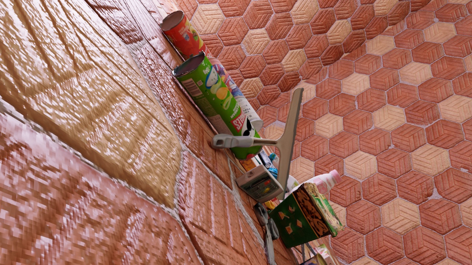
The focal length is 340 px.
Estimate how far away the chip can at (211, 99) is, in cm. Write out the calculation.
Edges: (186, 60), (253, 157)
Real size across the view: about 23.0 cm
Size in pixels = sqrt((253 - 186)^2 + (157 - 60)^2) = 118 px
Distance from the camera = focal length * real size / size in pixels = 340 * 23.0 / 118 = 66.3 cm
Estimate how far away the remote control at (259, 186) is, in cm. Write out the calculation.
Edges: (247, 171), (271, 199)
Real size across the view: about 6.8 cm
Size in pixels = sqrt((271 - 247)^2 + (199 - 171)^2) = 37 px
Distance from the camera = focal length * real size / size in pixels = 340 * 6.8 / 37 = 62.5 cm
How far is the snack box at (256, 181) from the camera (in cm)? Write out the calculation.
Edges: (248, 170), (270, 200)
Real size across the view: about 8.8 cm
Size in pixels = sqrt((270 - 248)^2 + (200 - 170)^2) = 37 px
Distance from the camera = focal length * real size / size in pixels = 340 * 8.8 / 37 = 80.9 cm
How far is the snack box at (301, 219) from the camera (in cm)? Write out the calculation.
Edges: (302, 183), (334, 236)
Real size across the view: about 12.8 cm
Size in pixels = sqrt((334 - 302)^2 + (236 - 183)^2) = 62 px
Distance from the camera = focal length * real size / size in pixels = 340 * 12.8 / 62 = 70.2 cm
